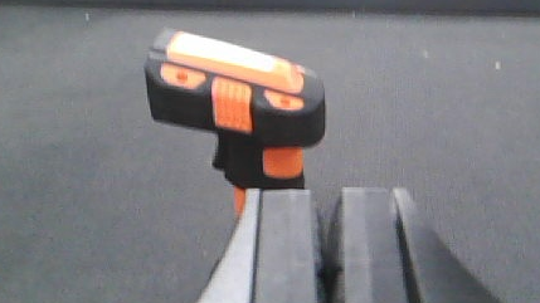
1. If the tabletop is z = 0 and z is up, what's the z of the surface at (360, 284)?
~24.8 centimetres
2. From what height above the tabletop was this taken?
~31.1 centimetres
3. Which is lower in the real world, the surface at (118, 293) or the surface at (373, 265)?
the surface at (118, 293)
